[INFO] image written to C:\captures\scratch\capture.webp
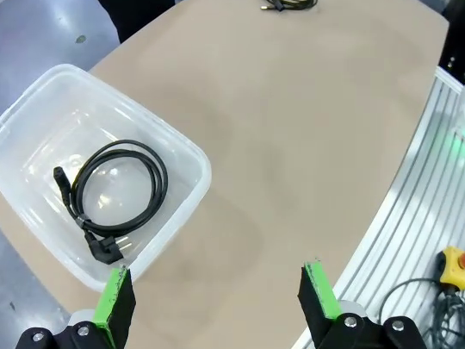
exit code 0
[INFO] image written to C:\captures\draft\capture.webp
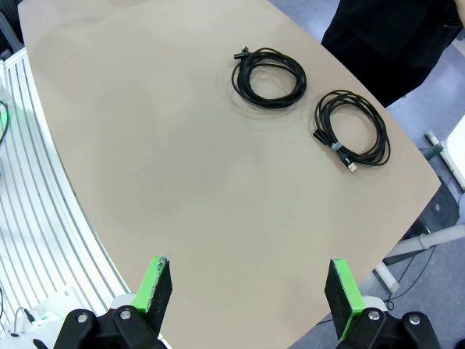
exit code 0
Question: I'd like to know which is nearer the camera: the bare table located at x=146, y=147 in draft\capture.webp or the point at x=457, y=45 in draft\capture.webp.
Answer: That's the bare table located at x=146, y=147 in draft\capture.webp.

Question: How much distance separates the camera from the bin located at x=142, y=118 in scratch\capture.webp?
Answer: Maybe 15.8 inches.

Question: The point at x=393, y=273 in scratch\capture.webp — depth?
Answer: The camera is 22.7 inches from the point at x=393, y=273 in scratch\capture.webp.

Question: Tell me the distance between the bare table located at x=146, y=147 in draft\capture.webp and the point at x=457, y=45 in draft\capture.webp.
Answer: They're about 137.3 inches apart.

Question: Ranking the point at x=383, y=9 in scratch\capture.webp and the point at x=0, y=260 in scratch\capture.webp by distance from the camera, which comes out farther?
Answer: The farther one is the point at x=0, y=260 in scratch\capture.webp.

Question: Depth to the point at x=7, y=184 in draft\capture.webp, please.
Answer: Maybe 22.0 inches.

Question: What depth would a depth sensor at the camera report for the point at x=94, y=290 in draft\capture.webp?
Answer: Its depth is about 19.7 inches.

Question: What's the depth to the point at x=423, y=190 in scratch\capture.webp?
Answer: Somewhere near 25.9 inches.

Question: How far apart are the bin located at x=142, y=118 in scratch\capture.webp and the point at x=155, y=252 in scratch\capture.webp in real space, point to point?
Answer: ~7.1 inches

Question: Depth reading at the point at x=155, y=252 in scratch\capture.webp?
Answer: 13.0 inches, roughly.

